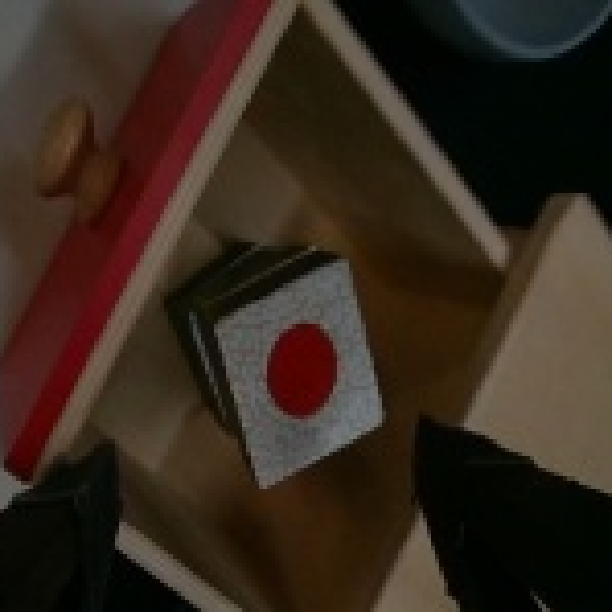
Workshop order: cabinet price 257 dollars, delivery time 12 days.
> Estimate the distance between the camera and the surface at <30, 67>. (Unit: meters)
Approx. 0.223 m
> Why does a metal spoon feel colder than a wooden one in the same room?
Metal conducts heat away from your hand faster than wood does.
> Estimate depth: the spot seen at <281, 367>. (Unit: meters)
Approx. 0.181 m
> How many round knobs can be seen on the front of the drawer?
There is one knob.
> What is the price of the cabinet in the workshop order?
257 dollars
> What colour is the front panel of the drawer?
Red
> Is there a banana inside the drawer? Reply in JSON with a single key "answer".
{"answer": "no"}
